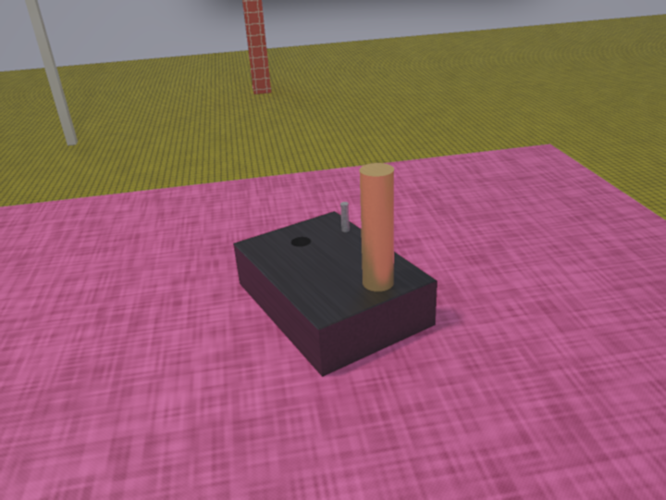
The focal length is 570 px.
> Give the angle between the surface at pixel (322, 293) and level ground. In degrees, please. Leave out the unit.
0
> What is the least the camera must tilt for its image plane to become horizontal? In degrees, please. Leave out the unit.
60
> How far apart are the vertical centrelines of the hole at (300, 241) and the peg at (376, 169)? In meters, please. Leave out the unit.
0.06
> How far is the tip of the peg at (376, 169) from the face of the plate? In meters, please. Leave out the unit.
0.06
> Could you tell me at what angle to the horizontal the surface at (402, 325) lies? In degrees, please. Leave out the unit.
90
